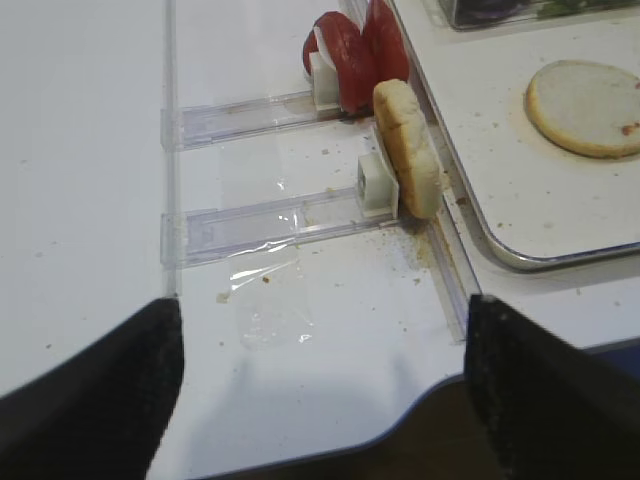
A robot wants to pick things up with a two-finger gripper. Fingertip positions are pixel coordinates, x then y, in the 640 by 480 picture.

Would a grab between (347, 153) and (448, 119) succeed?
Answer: Yes

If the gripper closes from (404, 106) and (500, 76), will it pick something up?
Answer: No

